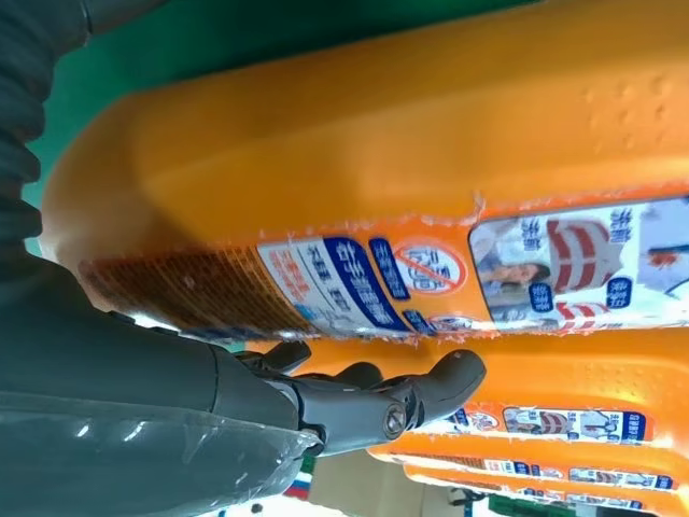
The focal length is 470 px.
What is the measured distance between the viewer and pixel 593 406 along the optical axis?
168mm

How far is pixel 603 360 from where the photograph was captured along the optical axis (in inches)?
6.23

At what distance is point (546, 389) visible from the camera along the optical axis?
0.170 meters

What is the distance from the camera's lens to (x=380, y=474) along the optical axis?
29.02 inches

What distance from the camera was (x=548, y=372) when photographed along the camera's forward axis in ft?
0.547

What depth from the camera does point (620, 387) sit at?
160 mm

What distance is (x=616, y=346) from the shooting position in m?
0.156
